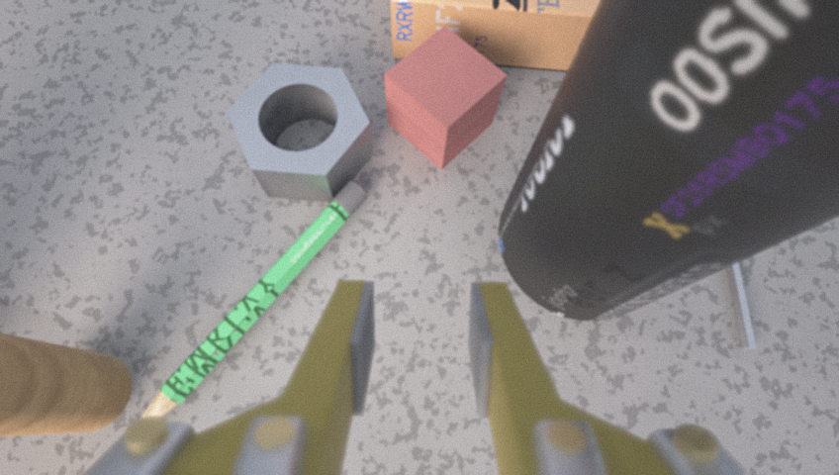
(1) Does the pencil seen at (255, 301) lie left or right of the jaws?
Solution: left
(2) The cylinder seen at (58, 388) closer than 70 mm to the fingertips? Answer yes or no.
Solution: no
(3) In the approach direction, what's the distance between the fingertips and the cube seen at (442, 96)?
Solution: about 60 mm
